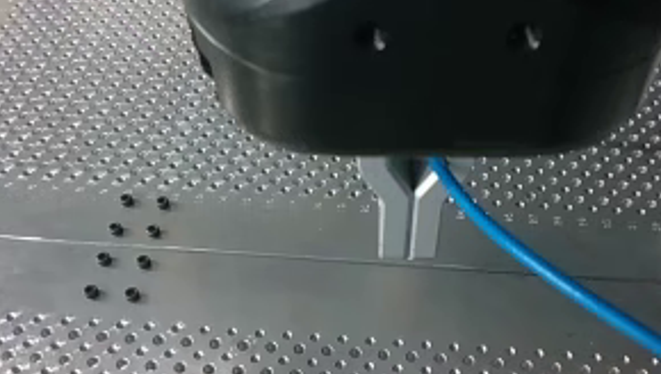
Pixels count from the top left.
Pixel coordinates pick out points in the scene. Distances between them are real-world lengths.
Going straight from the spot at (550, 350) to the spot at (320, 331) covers 16.5 centimetres.
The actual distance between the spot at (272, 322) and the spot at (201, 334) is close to 5.1 centimetres.
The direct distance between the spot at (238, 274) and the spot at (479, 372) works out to 19.4 centimetres.
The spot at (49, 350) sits 49.1 centimetres from the camera.
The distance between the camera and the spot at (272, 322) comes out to 50.3 centimetres.
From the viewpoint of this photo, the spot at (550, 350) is 48.6 centimetres away.
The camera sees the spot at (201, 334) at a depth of 49.7 centimetres.
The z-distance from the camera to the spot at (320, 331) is 49.8 centimetres.
